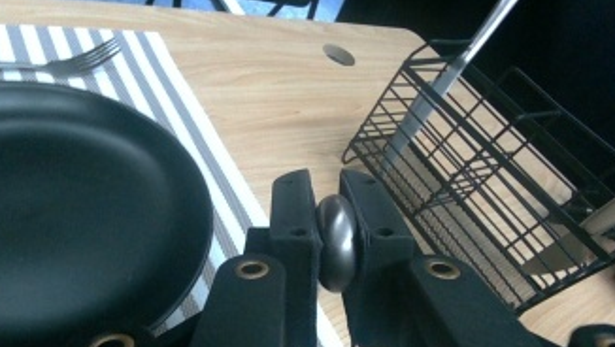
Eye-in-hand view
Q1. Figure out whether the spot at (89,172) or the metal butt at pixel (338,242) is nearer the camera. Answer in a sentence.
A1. Looking at the metal butt at pixel (338,242) and the spot at (89,172), the camera sits closer to the metal butt at pixel (338,242).

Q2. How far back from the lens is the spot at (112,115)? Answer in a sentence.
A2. In camera coordinates, the spot at (112,115) has a depth of 30.3 centimeters.

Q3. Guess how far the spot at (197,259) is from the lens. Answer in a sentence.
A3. From the viewpoint of this photo, the spot at (197,259) is 25.0 centimeters away.

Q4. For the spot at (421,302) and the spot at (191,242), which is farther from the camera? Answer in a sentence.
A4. Of the spot at (421,302) and the spot at (191,242), the more distant from the viewpoint is the spot at (191,242).

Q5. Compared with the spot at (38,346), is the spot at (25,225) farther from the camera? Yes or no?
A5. Yes.

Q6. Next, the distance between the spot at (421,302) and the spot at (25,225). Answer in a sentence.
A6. The actual distance between the spot at (421,302) and the spot at (25,225) is close to 25.7 centimeters.

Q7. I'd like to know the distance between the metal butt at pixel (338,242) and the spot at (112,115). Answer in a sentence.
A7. From the metal butt at pixel (338,242) to the spot at (112,115) it is 27.3 centimeters.

